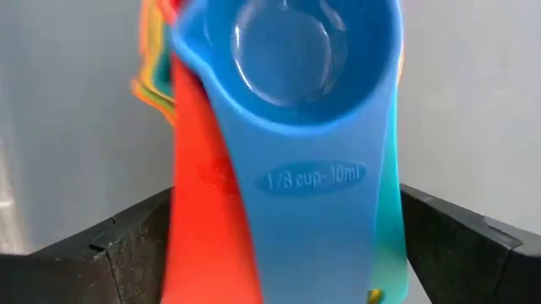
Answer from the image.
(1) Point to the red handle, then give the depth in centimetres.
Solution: (194, 245), 8 centimeters
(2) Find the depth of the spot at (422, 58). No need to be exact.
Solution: That's 15 centimeters.
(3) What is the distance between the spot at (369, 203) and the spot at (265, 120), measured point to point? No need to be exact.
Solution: Around 4 centimeters, point to point.
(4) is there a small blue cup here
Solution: yes
